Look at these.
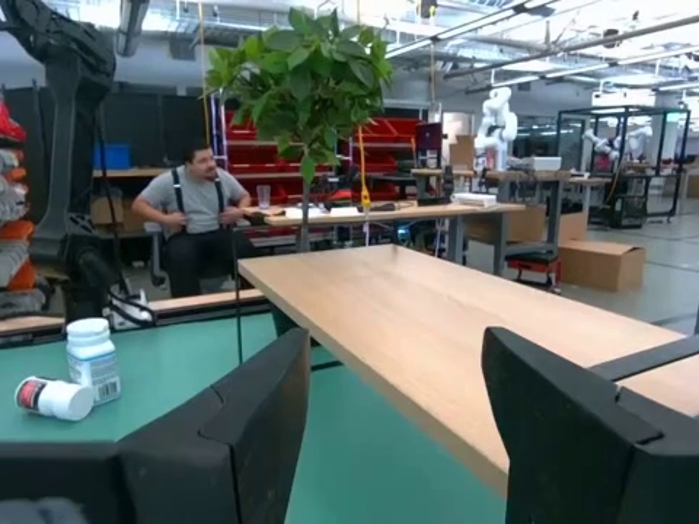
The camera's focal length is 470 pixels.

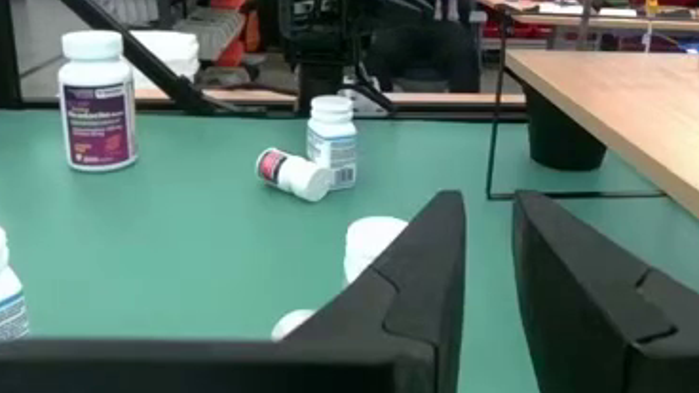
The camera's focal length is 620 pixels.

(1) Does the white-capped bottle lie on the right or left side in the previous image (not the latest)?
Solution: Left.
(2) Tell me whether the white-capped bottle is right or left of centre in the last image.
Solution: Left.
